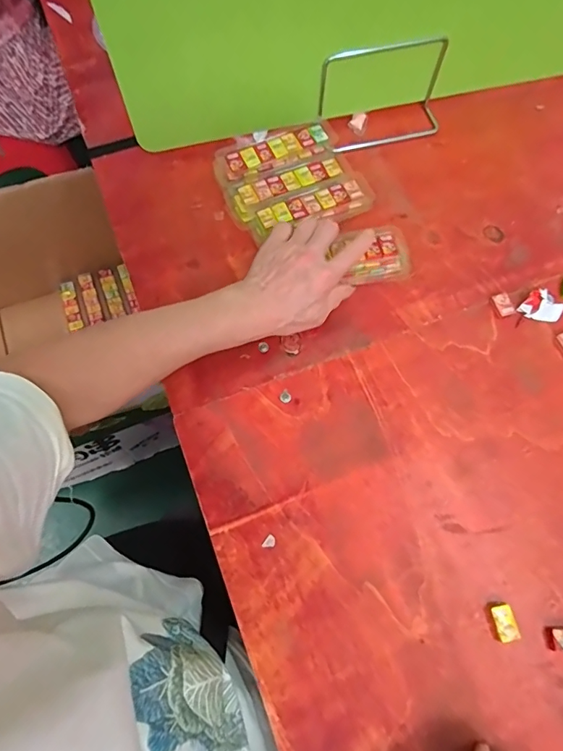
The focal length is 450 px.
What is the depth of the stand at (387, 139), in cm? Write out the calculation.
Opposite edges: (318, 93), (433, 93)
Actual size ≈ 13.5 cm
Apparent size = 433 − 318 = 115 px
Depth = focal length × actual size / apparent size = 450 × 13.5 / 115 = 52.8 cm
